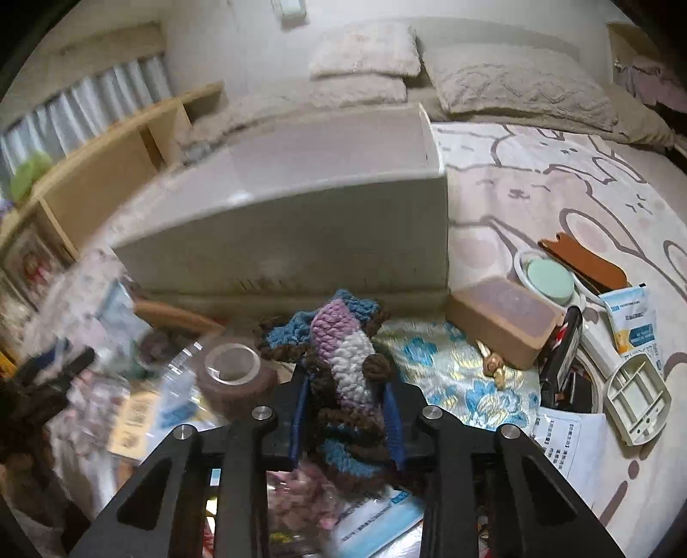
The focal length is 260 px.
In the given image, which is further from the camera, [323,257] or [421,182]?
[323,257]

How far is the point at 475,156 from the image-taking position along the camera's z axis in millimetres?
392

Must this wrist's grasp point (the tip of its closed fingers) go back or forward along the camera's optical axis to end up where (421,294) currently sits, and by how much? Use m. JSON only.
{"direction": "forward", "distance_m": 0.023}

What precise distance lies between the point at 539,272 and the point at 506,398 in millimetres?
148

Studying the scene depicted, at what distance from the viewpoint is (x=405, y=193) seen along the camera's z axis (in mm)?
112

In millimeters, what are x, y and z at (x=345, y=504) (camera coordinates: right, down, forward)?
(-1, 96, 93)

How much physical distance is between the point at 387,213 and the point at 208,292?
159 millimetres

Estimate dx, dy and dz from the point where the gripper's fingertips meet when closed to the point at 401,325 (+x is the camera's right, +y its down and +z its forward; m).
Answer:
(0.032, -0.019, 0.026)

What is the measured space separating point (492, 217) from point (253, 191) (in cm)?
36.6

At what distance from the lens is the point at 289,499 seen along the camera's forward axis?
0.095 meters

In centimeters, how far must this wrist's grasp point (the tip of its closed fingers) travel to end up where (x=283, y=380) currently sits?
3.8

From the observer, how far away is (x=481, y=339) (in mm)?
132

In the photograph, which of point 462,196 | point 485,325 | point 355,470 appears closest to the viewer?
point 355,470

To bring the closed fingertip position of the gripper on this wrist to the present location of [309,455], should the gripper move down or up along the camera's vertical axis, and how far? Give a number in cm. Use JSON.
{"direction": "down", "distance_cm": 3.8}

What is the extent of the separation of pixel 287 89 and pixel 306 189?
0.857 metres

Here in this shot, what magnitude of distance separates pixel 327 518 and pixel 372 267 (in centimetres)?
13.3

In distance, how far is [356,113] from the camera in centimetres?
29.0

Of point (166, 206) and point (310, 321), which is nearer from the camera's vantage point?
point (310, 321)

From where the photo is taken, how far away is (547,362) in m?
0.117

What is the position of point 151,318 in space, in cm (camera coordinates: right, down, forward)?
(-15.9, 1.9, 17.4)

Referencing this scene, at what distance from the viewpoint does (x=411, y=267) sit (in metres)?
0.142

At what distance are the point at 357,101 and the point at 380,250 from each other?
0.726 m

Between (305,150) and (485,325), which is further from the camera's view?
(305,150)

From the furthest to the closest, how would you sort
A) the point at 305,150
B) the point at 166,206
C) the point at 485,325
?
1. the point at 305,150
2. the point at 166,206
3. the point at 485,325

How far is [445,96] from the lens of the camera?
55.7 cm

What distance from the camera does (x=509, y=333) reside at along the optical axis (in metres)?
0.117

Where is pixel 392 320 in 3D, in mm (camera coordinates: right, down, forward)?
(28, 15, 158)
